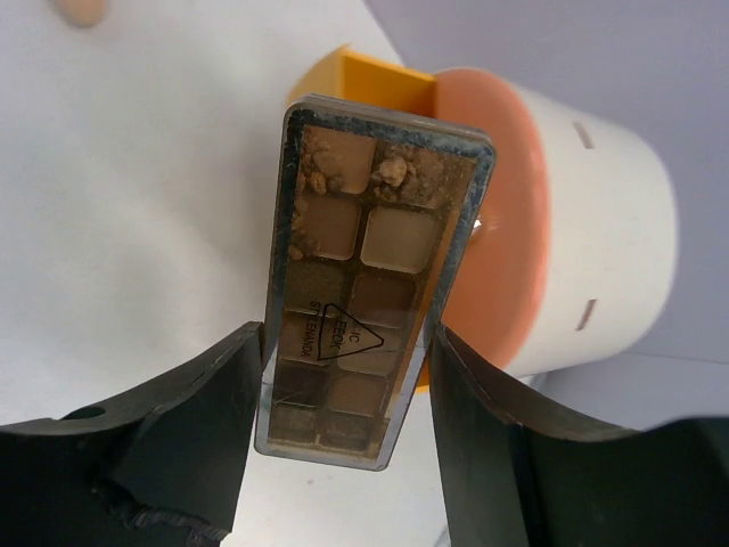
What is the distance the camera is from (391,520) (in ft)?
1.618

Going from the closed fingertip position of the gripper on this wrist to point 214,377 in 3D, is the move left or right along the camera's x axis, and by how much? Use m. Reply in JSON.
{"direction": "left", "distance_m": 0.026}

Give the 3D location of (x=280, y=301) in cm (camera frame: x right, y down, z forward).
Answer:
(-2.4, 0.6, 12.9)

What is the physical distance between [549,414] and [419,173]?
0.062 m

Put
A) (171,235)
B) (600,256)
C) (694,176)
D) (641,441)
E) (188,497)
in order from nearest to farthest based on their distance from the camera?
(641,441), (188,497), (600,256), (171,235), (694,176)

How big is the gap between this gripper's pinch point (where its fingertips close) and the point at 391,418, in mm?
35

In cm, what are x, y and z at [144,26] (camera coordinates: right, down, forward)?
(-18.2, -20.9, 36.4)

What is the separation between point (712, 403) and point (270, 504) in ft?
1.649

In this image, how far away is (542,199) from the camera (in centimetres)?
23.9

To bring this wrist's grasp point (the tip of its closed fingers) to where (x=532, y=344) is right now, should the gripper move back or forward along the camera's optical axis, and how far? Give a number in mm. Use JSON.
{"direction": "forward", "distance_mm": 110}

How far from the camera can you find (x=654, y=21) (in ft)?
1.097

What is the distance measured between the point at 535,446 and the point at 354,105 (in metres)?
0.080

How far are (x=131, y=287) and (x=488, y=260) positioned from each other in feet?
0.910

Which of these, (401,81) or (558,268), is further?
(401,81)

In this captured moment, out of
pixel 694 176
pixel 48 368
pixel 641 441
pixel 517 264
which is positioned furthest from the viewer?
pixel 694 176

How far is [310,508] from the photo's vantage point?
1.441 feet

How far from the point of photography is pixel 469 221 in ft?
0.379

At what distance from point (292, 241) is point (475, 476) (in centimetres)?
7.1

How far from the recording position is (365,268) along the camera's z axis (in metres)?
0.123

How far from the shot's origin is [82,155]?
339 millimetres

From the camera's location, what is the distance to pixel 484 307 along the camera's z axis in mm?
261

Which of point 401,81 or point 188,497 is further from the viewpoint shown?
point 401,81

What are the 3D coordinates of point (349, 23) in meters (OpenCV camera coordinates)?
(-0.017, -0.273, 0.472)

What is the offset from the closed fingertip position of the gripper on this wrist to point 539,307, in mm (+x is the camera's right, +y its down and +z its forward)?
(102, -2, 94)

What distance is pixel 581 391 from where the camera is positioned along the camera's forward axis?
0.625 metres
